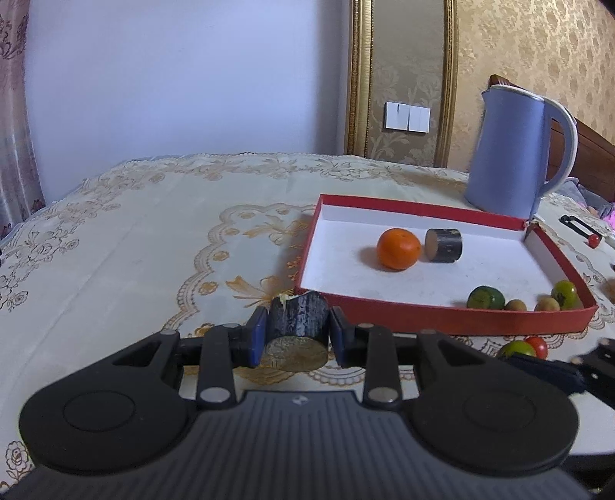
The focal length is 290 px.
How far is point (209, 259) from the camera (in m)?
0.287
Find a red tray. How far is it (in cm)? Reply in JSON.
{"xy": [511, 255], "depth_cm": 29.9}
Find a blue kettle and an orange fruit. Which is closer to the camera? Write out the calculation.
Blue kettle: at (511, 155), depth ≈ 36.2 cm
Orange fruit: at (398, 249), depth ≈ 26.0 cm
Comparison: 26.0 < 36.2
Closer to the camera: orange fruit
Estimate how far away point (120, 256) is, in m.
0.283
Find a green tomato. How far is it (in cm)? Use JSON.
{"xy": [524, 344], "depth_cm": 14.8}
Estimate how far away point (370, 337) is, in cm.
9.3
